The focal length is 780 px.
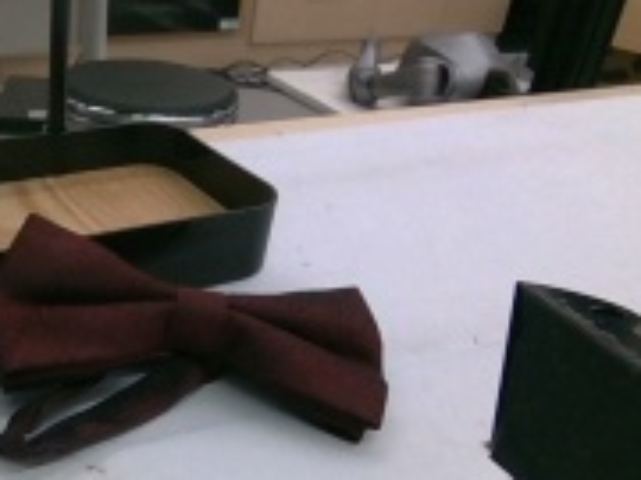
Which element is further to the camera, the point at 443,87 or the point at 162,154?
the point at 443,87

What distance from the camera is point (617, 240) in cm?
39.3

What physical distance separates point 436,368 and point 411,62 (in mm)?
2452

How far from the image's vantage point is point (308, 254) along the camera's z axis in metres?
0.327

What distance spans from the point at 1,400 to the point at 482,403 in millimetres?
149

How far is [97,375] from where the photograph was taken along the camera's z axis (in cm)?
21.8

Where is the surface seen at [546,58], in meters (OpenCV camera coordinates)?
(0.390, -0.322, 1.527)

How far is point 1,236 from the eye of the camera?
11.04 inches

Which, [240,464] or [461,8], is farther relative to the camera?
[461,8]

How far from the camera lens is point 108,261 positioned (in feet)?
0.747

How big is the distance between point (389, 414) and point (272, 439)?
0.040m

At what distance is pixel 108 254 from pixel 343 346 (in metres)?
0.079

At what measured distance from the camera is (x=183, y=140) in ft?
1.150

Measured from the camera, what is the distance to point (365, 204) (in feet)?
1.261

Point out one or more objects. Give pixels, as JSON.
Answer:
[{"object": "bow tie", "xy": [179, 336]}]

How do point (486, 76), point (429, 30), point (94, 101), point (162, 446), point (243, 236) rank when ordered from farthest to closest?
point (429, 30), point (486, 76), point (94, 101), point (243, 236), point (162, 446)

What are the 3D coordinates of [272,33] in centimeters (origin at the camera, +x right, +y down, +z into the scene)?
(-19.6, -79.2, 305.8)

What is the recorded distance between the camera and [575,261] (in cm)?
36.4
